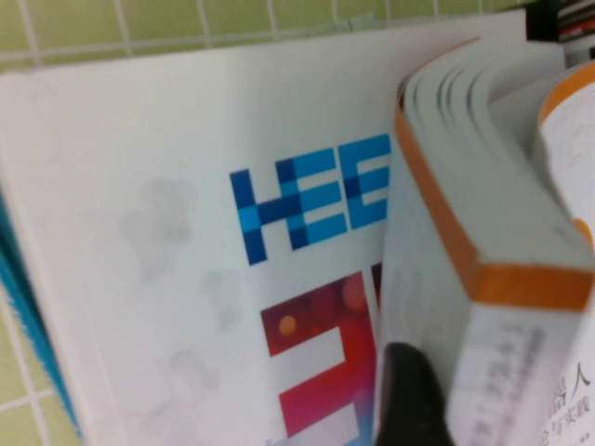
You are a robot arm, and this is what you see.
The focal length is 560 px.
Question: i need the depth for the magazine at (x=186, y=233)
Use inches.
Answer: 6.5 inches.

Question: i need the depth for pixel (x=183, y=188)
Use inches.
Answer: 6.5 inches.

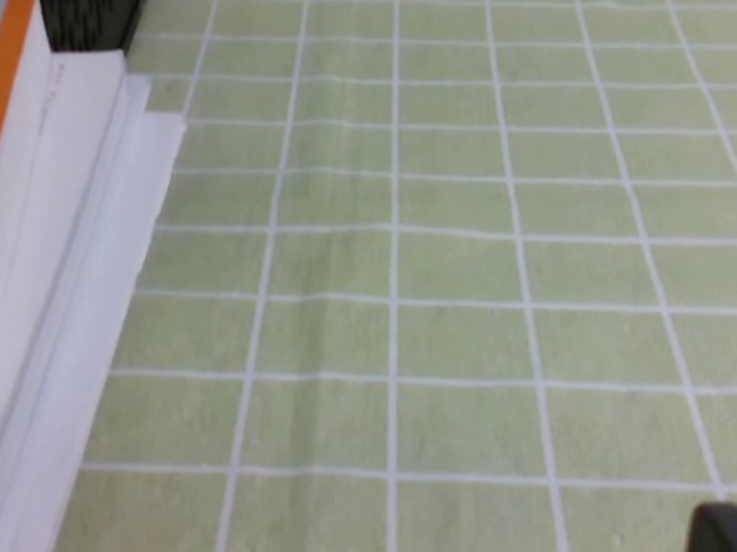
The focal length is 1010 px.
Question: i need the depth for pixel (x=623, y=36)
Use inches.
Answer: 18.6 inches.

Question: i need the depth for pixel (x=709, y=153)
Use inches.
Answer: 16.1 inches.

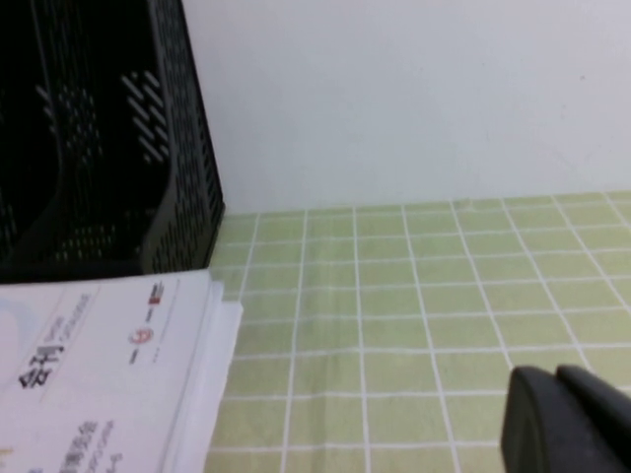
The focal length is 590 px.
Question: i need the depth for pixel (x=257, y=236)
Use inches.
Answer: 20.0 inches.

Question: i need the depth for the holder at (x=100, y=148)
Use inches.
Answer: 20.1 inches.

